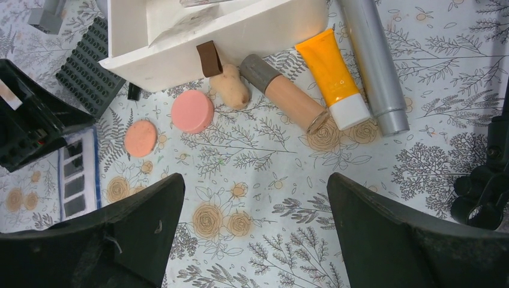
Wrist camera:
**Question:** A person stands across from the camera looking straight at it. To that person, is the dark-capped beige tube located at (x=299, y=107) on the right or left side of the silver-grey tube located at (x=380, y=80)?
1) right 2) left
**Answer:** 1)

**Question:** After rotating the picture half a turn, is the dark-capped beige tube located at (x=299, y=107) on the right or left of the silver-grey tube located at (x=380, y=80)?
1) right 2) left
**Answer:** 1)

